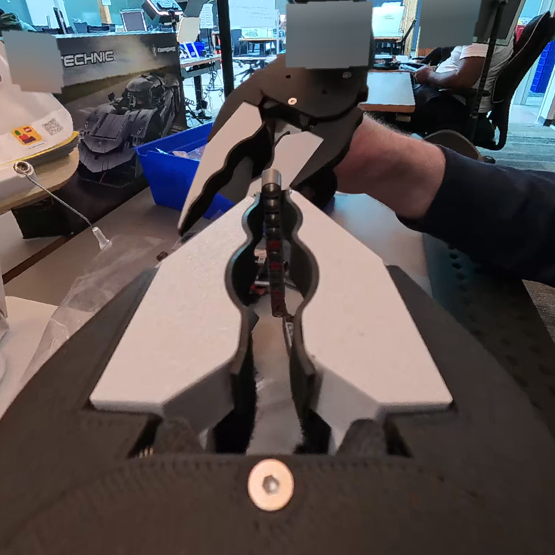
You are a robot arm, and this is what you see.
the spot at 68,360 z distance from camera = 3 inches
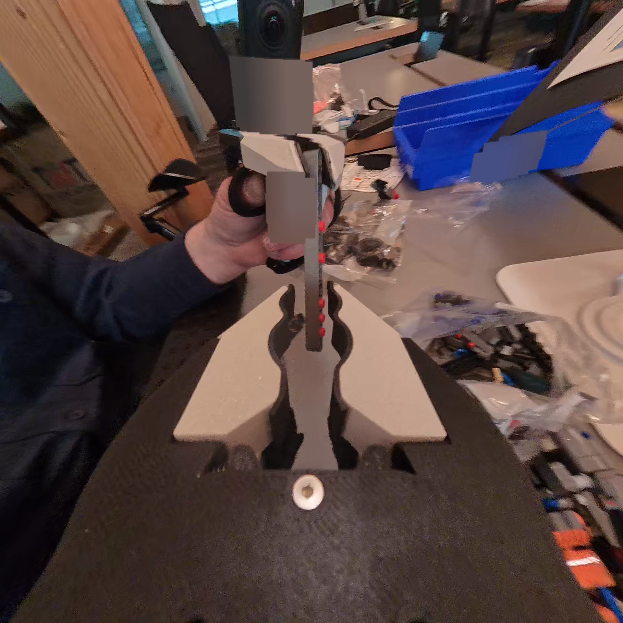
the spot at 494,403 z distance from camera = 7 inches
